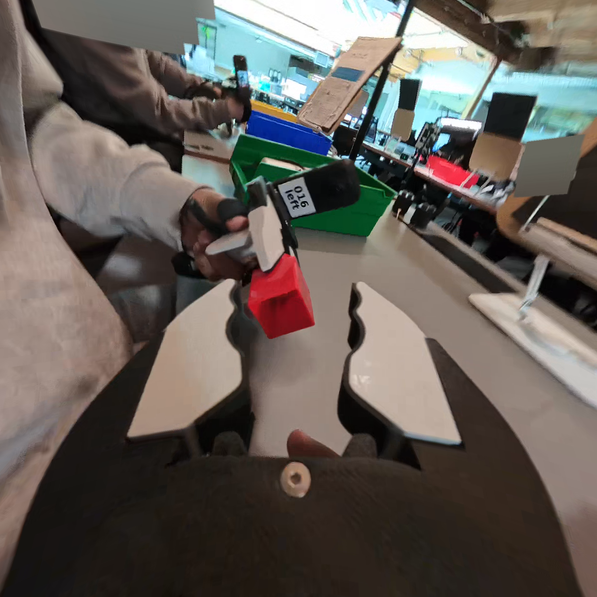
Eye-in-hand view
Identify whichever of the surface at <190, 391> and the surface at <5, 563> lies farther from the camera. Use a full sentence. Of the surface at <190, 391> and the surface at <5, 563>, the one farther from the camera is the surface at <5, 563>.
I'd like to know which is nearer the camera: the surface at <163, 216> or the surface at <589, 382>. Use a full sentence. Comparing the surface at <163, 216> with the surface at <589, 382>, the nearer to the camera is the surface at <163, 216>.
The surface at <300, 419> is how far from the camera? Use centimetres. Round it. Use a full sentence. Relative to the camera, the surface at <300, 419> sits at a depth of 21cm.
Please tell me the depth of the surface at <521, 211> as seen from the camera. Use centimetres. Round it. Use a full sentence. In camera coordinates, the surface at <521, 211> has a depth of 40cm.
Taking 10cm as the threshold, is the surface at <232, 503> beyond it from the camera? No.
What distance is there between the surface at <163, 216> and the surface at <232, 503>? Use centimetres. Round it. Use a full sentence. The 3D distance between the surface at <163, 216> and the surface at <232, 503> comes to 28cm.
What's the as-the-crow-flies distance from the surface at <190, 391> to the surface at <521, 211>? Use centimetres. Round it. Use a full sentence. Measured in 3D, the distance from the surface at <190, 391> to the surface at <521, 211> is 52cm.
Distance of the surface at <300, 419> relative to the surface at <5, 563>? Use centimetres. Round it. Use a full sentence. The direct distance between the surface at <5, 563> and the surface at <300, 419> works out to 17cm.
